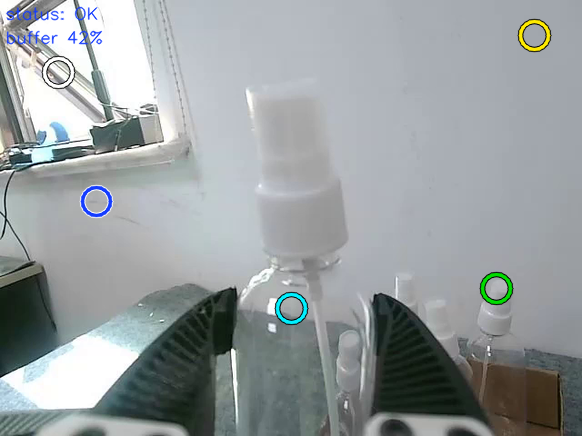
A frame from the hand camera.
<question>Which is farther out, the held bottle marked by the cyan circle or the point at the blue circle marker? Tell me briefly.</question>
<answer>The point at the blue circle marker is the farther one.</answer>
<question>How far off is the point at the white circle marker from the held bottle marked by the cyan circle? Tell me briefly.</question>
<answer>They're about 111.6 cm apart.</answer>
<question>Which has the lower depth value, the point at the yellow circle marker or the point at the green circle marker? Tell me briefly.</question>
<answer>The point at the green circle marker is nearer.</answer>
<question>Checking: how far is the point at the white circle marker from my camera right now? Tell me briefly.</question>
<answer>98.7 cm from the camera.</answer>
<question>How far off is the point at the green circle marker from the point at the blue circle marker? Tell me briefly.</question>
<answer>roughly 83.5 cm</answer>
